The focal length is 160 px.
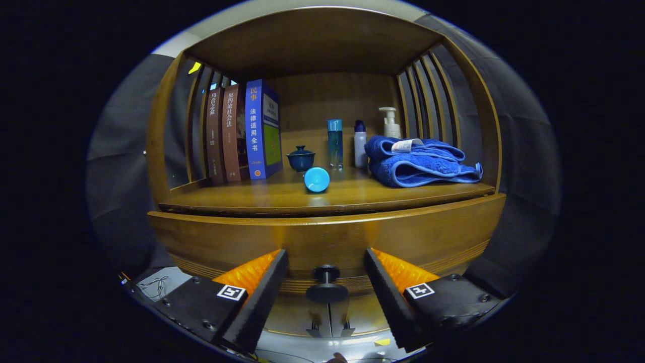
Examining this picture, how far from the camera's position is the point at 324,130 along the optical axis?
461 mm

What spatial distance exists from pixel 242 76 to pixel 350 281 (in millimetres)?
617

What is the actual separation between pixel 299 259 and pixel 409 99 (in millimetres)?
549

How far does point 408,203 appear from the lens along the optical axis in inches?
6.04

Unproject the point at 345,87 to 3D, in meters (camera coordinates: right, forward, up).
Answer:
(0.061, 0.426, 0.364)

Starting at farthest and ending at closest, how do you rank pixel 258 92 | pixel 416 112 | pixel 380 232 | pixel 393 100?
1. pixel 393 100
2. pixel 416 112
3. pixel 258 92
4. pixel 380 232

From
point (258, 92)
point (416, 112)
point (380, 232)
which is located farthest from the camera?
point (416, 112)

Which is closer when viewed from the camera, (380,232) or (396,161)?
(380,232)

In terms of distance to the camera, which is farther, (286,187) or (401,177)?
(286,187)

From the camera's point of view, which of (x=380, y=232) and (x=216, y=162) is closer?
(x=380, y=232)

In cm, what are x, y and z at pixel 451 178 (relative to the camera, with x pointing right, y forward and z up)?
(18.7, 19.5, 1.7)

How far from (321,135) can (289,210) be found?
1.223ft

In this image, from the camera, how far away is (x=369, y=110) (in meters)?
0.45

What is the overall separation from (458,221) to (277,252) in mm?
184

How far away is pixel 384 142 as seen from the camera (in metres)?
0.22

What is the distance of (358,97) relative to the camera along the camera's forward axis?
0.43 m

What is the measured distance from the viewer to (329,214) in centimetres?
15.4

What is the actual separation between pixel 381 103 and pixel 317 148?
0.27m

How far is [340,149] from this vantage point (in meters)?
0.39

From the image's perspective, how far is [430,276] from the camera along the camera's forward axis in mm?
77

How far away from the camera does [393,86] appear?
0.42m

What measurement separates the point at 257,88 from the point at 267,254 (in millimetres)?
369

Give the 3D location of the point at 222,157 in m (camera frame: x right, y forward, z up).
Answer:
(-0.231, 0.312, 0.079)
